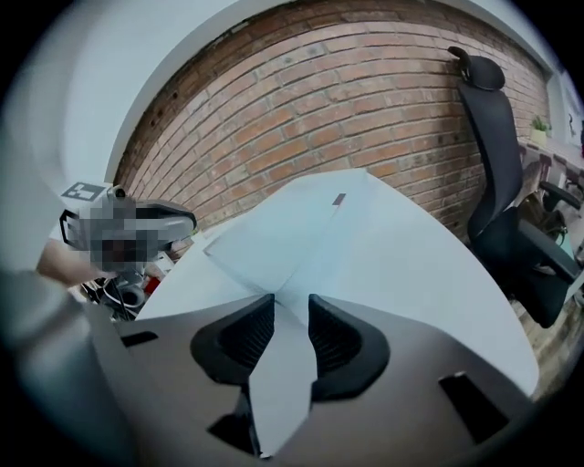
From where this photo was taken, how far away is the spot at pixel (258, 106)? roughly 14.4 inches
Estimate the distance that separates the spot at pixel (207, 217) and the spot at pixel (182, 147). roughly 14.0 inches
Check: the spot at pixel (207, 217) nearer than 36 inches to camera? yes
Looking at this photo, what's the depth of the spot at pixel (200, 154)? roughly 18.5 inches
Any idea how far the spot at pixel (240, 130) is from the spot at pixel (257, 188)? roughly 8.9 inches
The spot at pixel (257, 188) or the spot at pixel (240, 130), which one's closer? the spot at pixel (240, 130)
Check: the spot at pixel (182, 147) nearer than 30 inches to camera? yes
